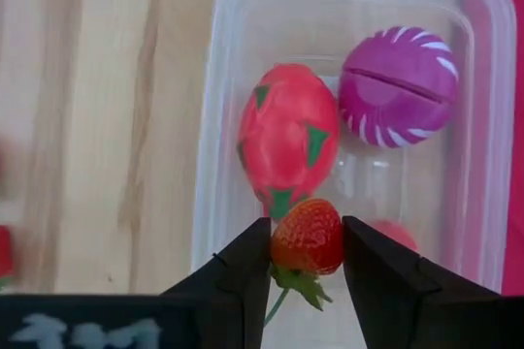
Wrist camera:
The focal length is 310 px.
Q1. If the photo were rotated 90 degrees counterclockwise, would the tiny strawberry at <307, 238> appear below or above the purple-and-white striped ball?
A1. below

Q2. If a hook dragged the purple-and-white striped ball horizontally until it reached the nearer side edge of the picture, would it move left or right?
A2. right

